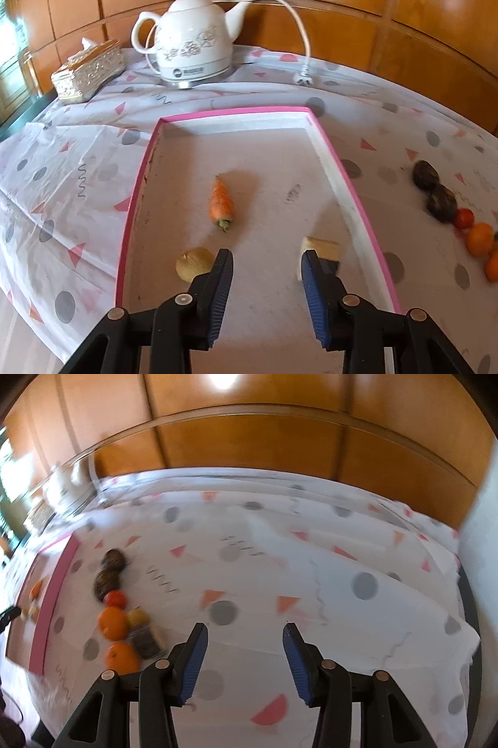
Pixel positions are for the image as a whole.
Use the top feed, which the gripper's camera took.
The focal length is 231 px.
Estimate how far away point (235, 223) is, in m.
0.199
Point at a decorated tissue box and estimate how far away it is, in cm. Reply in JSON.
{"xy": [88, 71], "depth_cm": 34.4}
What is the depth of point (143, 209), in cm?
19.0
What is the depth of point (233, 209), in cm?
20.8
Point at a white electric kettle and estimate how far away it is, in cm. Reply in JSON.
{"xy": [193, 43], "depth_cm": 31.1}
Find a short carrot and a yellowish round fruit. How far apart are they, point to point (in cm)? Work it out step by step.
Short carrot: pixel (222, 203), depth ≈ 18.9 cm
Yellowish round fruit: pixel (195, 264), depth ≈ 15.1 cm
Gap in the image plane ≈ 4.4 cm
Depth gap = 18.9 - 15.1 = 3.8 cm
Total distance = √(gap in the image plane² + depth gap²) = √(4.4² + 3.8²) = 5.8 cm
